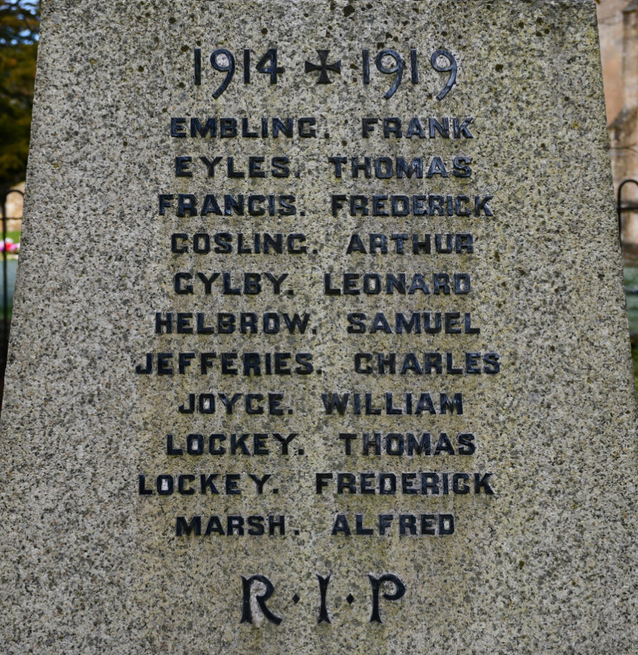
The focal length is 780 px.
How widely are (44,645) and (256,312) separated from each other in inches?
50.7

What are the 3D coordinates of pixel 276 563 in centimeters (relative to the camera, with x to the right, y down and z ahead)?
(-14, 79, 259)

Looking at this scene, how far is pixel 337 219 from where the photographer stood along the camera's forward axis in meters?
2.66

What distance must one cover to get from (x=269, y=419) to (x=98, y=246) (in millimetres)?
818

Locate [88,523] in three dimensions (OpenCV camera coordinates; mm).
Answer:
(-763, 649, 2574)

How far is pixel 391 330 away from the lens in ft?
8.71

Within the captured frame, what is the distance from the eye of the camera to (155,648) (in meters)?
2.53

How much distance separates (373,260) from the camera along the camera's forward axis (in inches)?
105

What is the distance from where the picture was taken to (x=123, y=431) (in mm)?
2603

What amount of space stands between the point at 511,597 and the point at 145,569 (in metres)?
1.22

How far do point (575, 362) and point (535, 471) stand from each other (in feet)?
1.29

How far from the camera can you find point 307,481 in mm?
2615

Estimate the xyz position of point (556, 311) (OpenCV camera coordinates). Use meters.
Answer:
(0.81, -0.05, 2.64)

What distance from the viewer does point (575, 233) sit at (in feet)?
8.72

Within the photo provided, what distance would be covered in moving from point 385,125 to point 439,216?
36cm

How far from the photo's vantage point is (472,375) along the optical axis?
2648 mm

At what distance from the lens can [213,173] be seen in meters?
2.66

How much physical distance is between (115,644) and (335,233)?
60.8 inches
